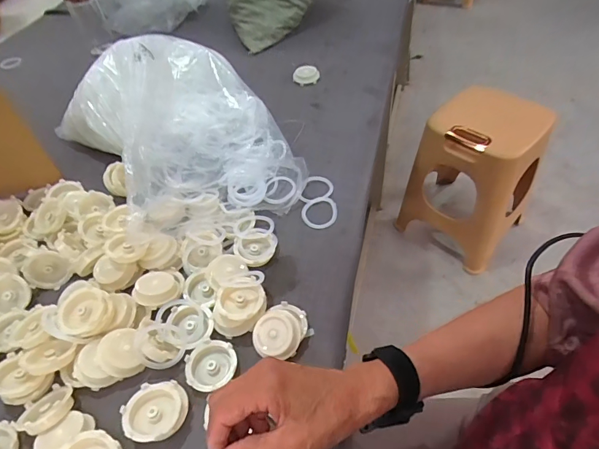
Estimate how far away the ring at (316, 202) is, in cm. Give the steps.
Opposite edges: (301, 213), (337, 213)
Actual size ≈ 5.7 cm
Size in the image = 337 - 301 = 36 px
Focal length ≈ 390 px
Distance = focal length · actual size / size in the image = 390 · 5.7 / 36 = 61.8 cm
